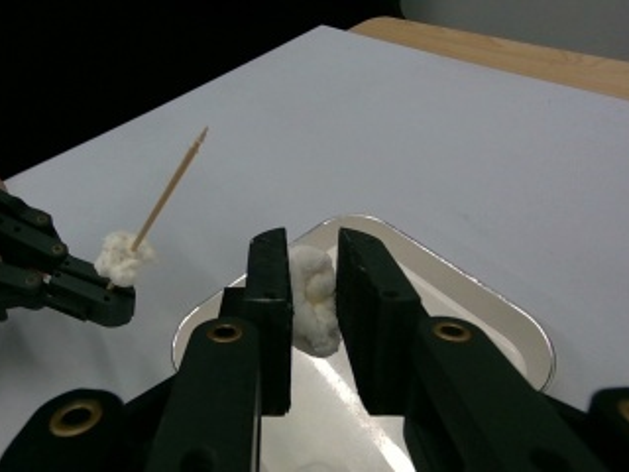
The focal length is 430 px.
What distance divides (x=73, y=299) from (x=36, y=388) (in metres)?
0.098

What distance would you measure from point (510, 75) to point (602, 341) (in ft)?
0.903

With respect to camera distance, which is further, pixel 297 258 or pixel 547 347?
pixel 547 347

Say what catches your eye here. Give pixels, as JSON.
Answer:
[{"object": "tray", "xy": [468, 315]}]

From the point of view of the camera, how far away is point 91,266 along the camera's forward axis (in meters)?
0.203

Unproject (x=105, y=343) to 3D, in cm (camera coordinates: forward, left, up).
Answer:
(26.2, 13.4, -6.9)

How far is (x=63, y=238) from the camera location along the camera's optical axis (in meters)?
0.349

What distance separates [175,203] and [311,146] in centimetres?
12.9

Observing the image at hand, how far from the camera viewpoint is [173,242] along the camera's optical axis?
0.321 meters

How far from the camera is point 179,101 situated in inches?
20.05

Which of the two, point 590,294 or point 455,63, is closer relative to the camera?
point 590,294

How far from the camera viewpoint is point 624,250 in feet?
0.818

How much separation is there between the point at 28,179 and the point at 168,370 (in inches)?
13.01

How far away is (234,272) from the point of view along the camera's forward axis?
288mm

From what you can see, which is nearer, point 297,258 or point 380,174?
point 297,258

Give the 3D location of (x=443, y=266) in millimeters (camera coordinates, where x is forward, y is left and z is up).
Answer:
(240, -70, -17)

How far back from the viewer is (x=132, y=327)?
268 millimetres

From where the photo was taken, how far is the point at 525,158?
12.55 inches
